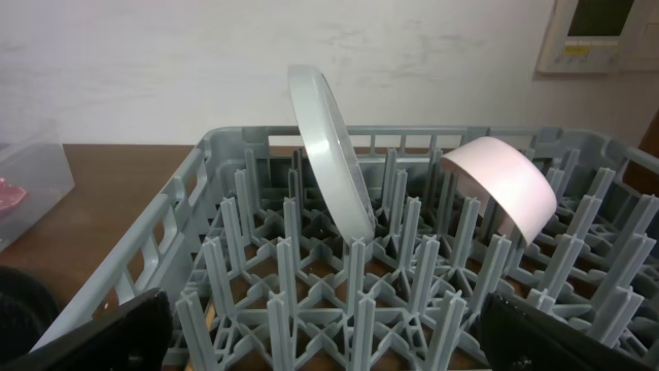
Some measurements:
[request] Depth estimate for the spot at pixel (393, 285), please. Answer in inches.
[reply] 11.9in
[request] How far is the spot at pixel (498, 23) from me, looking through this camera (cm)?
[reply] 49.2cm
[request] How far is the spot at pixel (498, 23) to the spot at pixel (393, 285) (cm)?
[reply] 42.9cm
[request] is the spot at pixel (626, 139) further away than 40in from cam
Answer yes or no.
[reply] no
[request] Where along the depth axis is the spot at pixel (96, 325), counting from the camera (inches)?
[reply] 2.7in
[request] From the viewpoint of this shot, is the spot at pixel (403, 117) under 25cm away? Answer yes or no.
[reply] no
